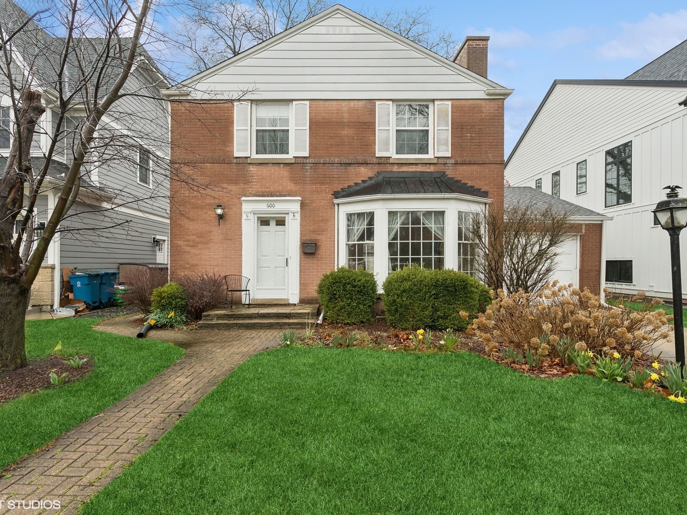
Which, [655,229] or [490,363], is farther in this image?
[655,229]

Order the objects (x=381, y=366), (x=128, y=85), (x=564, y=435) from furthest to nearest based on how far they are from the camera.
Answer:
(x=128, y=85)
(x=381, y=366)
(x=564, y=435)

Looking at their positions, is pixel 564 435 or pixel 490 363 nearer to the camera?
pixel 564 435

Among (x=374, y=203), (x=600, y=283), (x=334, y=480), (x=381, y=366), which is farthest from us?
(x=600, y=283)

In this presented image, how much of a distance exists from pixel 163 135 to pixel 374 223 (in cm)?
473

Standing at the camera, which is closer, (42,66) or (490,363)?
(490,363)

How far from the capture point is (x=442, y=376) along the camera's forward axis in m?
4.80

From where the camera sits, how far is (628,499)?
2.57 metres

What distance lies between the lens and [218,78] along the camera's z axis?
9.80 m

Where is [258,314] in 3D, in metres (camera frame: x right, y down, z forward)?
(-1.90, 1.26, 8.53)

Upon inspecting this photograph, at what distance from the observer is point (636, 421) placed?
3592 millimetres

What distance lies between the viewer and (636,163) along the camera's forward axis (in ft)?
43.4

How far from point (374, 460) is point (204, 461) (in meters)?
1.33

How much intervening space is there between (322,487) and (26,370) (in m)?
4.60

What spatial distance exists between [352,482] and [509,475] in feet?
3.81

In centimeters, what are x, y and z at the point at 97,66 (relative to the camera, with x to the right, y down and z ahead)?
(-315, -246, 492)

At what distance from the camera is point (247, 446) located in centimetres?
322

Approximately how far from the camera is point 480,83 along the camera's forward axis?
9750 mm

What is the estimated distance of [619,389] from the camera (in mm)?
4242

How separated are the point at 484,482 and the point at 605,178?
16.0m

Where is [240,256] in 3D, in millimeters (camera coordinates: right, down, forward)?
(-2655, -30, 9836)

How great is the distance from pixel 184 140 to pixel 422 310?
24.1 feet

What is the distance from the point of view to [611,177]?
14525mm
